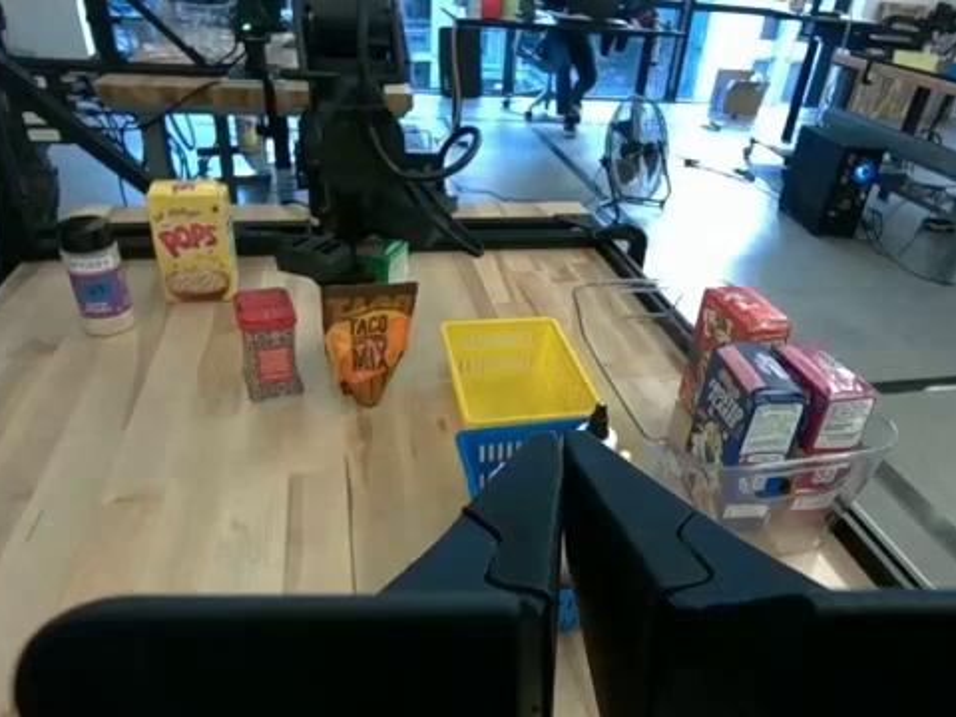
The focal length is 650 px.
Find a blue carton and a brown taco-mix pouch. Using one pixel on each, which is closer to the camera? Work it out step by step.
Blue carton: at (751, 405), depth ~ 42.2 cm
Brown taco-mix pouch: at (367, 309), depth ~ 54.5 cm
Compare the depths: 42.2 < 54.5
Answer: blue carton
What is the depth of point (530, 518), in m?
0.074
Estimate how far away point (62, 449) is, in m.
0.504
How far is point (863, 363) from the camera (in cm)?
232.7
